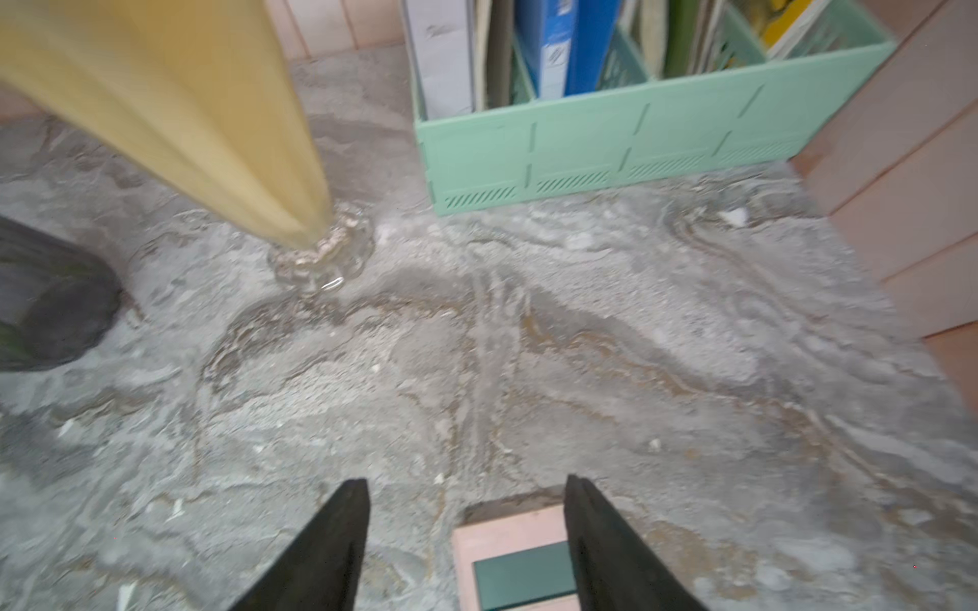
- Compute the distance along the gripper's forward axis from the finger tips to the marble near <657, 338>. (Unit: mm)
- 159 mm
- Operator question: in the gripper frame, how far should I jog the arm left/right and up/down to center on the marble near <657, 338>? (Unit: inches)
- Right by 5.5 in, then down by 2.0 in
